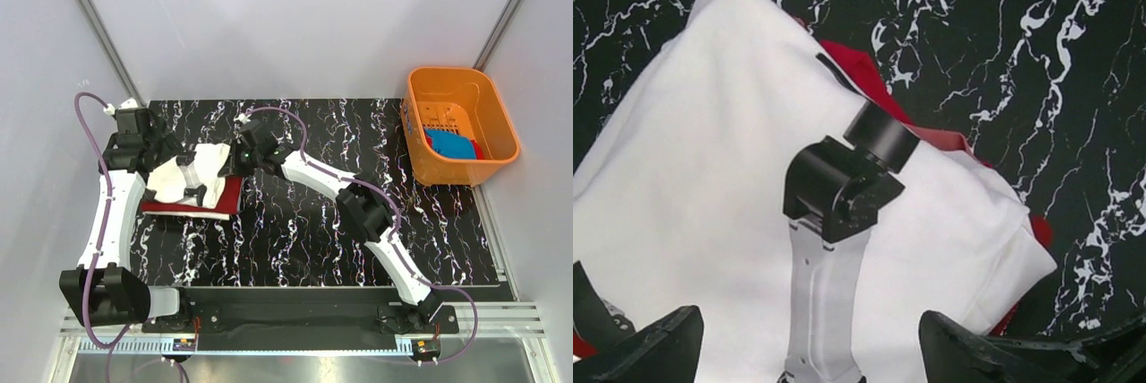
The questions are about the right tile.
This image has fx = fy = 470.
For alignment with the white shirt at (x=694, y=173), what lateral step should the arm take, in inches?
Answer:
2.5 in left, roughly.
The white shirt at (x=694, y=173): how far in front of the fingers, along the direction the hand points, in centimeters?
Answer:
About 11.1 cm, forward only.
